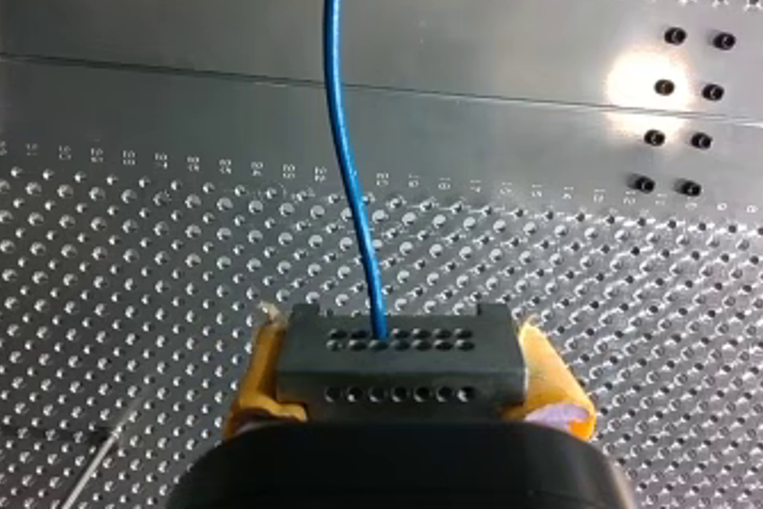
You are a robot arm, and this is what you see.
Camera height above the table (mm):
431
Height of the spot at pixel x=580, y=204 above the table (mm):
0
